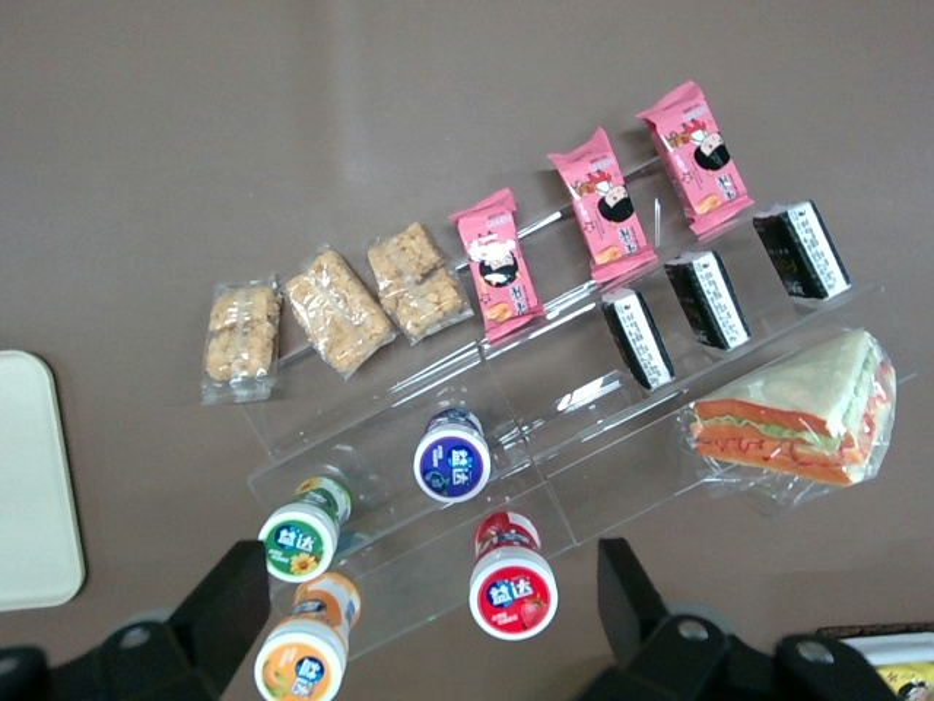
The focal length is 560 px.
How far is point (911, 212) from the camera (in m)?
0.549
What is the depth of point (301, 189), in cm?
54.7
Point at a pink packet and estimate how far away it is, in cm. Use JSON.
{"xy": [607, 219], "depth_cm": 48.6}
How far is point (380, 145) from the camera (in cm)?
54.3
